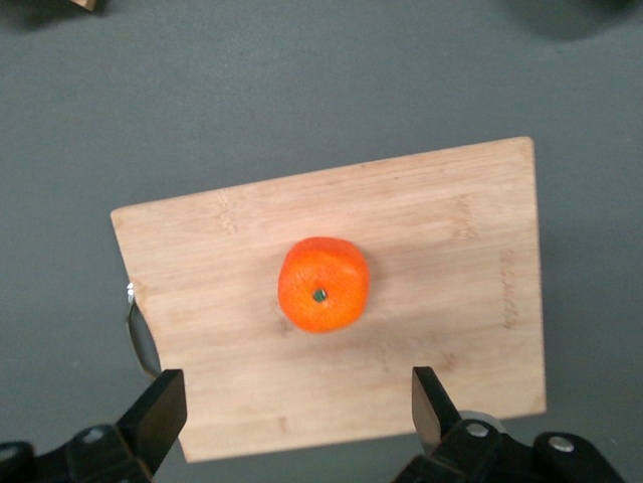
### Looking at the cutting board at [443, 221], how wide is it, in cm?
32.6 cm

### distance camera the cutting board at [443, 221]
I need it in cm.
30.5 cm

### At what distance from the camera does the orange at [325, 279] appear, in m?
0.261 m

